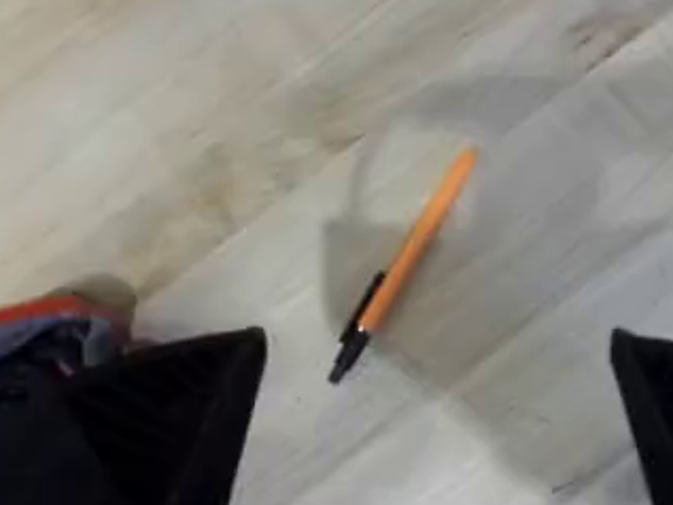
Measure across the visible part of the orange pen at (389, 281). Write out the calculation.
Real size ≈ 14.6 cm
Edges: (329, 381), (470, 148)
Size in pixels = sqrt((470 - 329)^2 + (381 - 148)^2) = 272 px
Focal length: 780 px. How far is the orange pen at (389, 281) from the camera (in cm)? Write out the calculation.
Depth = focal length * real size / size in pixels = 780 * 14.6 / 272 = 41.9 cm
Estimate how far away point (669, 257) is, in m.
0.42
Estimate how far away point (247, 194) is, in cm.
42.3
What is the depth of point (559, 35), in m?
0.42
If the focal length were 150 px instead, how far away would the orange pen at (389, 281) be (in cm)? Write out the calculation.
Depth = focal length * real size / size in pixels = 150 * 14.6 / 272 = 8.1 cm
